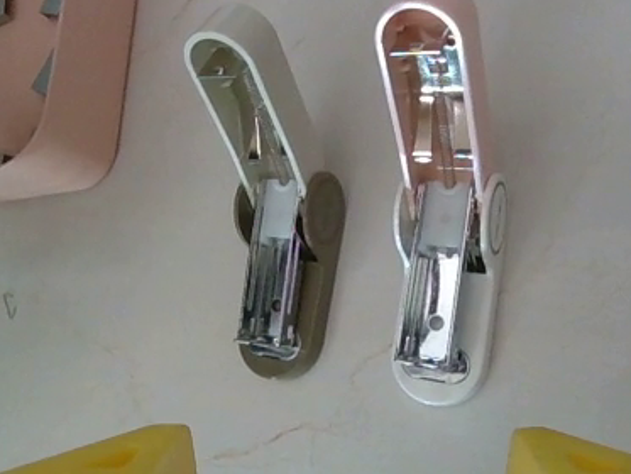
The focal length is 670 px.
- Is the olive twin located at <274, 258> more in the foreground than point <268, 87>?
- No.
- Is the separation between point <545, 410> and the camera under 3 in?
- No.
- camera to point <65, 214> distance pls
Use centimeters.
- I'd estimate 27.7 cm.
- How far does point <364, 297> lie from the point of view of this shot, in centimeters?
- Close to 21.1 cm.
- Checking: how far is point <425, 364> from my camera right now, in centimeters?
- Depth: 18.3 cm.
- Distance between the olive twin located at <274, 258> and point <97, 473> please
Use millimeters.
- Best guess: 131 mm.
